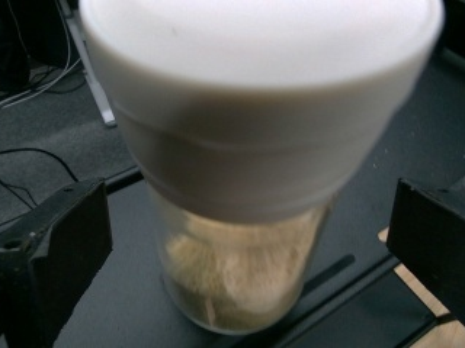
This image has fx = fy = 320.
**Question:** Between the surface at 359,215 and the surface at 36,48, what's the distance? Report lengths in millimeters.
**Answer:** 2165

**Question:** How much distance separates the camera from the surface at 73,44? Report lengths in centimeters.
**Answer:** 183.2

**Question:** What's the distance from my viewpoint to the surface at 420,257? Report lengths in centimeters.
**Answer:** 8.7

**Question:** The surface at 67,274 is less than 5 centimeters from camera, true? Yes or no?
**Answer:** no

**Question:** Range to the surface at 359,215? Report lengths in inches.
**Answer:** 7.7

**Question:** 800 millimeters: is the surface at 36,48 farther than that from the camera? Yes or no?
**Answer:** yes

